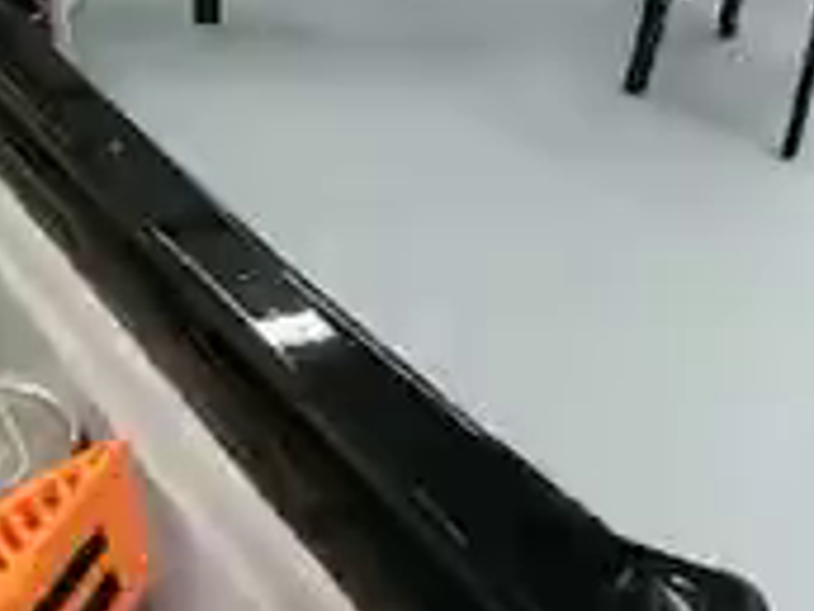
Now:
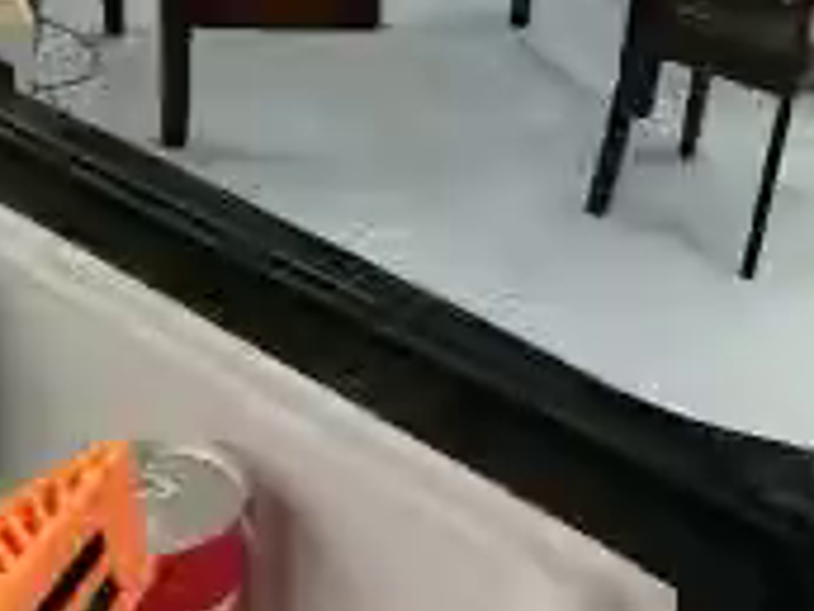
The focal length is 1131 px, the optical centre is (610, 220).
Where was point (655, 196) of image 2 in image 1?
[693, 76]
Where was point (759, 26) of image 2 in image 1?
out of view
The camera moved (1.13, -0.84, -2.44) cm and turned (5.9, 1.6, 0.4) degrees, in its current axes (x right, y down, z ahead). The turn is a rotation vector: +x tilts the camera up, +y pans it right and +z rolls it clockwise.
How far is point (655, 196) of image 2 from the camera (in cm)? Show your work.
Same point in image 1: (693, 76)
Lens distortion: small
Without the rotation = (693, 76) rotated by (-5.9, -1.6, -0.4) degrees = (660, 193)
Disparity in x = 660 − 655 = 5 px, too small to triangulate
Depth by eye ≈ 242.8 cm
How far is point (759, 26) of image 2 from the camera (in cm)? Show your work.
Same point in image 1: out of view, so can't triangulate
Depth by eye ≈ 207.1 cm
